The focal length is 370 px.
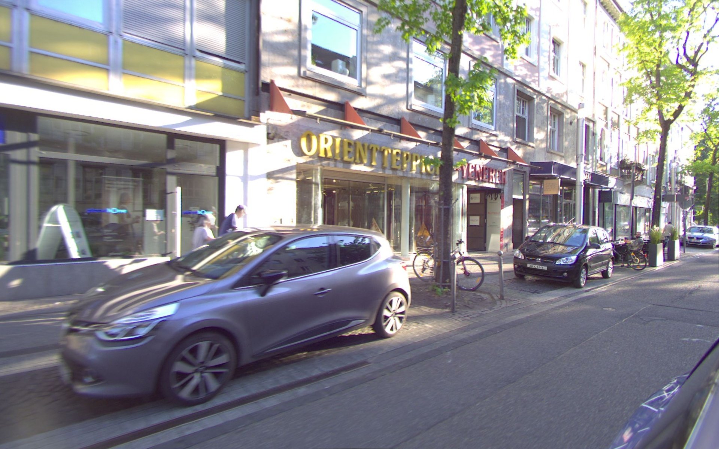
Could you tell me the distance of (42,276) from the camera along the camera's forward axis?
250 inches

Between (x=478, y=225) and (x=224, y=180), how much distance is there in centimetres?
1218

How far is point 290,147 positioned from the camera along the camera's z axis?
369 inches

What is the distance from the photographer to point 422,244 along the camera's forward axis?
8856mm

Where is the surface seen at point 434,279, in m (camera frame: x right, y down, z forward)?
(1.61, 1.14, 7.47)

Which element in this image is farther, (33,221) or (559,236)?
(559,236)

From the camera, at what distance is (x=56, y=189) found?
1541cm

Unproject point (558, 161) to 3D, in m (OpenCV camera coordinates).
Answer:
(9.56, -2.65, 17.44)

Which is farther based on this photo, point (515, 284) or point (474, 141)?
point (474, 141)

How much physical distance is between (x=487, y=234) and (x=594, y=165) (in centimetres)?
1197

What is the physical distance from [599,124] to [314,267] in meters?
26.3

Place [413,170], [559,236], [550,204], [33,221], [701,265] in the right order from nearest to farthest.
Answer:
[33,221], [559,236], [413,170], [701,265], [550,204]

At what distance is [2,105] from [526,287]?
10392mm

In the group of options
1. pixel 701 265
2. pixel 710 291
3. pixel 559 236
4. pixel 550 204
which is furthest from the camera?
pixel 550 204

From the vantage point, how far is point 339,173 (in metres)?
11.3

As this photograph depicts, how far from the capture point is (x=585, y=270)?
9.03 meters

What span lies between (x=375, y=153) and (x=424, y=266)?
12.8 feet

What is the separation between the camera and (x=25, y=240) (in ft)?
20.5

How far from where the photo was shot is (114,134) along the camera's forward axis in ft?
27.3

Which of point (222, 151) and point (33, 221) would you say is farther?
point (222, 151)

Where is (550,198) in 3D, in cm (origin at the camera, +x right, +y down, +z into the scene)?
(1092, -119, 2072)

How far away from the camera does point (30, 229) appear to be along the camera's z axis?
6.27 m

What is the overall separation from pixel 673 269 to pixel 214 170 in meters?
14.6
